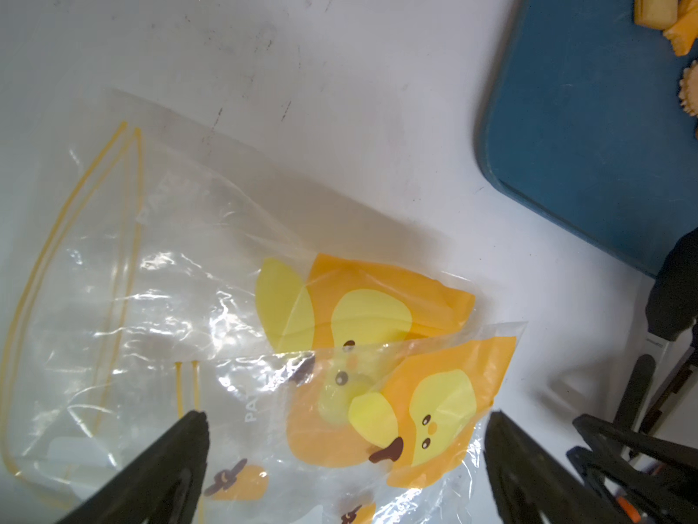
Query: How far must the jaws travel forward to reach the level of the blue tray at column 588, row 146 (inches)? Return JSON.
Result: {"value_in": 6.6}
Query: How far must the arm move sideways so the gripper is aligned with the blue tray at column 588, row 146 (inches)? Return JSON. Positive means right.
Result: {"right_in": 7.1}
